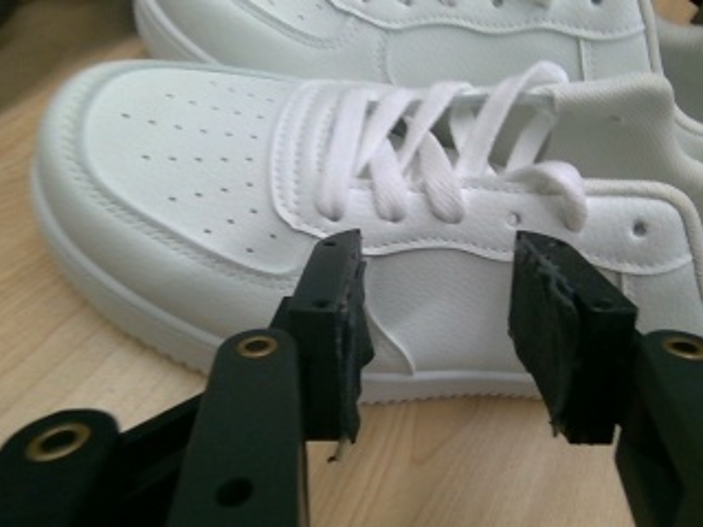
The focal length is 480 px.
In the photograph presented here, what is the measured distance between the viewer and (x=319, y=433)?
0.080 m

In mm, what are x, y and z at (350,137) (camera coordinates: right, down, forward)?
(0, -36, 136)

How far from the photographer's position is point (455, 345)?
0.142 m

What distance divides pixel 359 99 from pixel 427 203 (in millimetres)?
40

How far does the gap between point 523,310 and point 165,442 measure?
0.231 feet

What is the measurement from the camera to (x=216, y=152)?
0.459 ft

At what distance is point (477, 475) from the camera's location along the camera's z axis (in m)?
0.175

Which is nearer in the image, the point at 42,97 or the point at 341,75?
the point at 341,75

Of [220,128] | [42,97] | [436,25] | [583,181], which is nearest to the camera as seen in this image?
[583,181]

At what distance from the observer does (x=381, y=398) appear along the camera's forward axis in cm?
16.0

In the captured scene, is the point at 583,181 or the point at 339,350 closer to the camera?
the point at 339,350

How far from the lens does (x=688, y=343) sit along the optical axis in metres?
0.067

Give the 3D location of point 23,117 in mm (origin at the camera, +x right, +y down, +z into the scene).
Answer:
(-129, -58, 199)

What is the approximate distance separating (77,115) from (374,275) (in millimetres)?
95

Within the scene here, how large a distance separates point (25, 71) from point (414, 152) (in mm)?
177

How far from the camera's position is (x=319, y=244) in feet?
0.335

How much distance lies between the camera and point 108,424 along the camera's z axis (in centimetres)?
6.3
